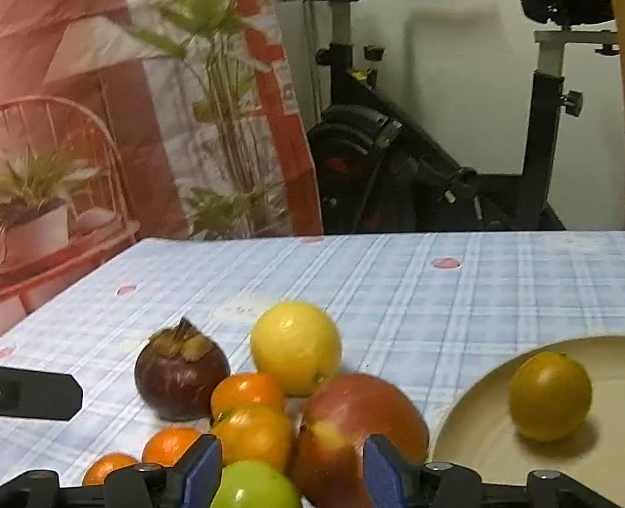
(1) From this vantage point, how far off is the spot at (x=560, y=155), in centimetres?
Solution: Approx. 118.2 centimetres.
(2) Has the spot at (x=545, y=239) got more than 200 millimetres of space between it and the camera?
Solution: Yes.
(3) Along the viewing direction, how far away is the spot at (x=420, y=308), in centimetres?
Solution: Approx. 37.7 centimetres.
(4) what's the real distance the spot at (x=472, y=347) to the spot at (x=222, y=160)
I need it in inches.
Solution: Approx. 37.7 inches.
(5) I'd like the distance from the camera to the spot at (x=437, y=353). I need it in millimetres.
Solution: Approx. 317 millimetres.
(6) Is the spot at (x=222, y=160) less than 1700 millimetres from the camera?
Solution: Yes.
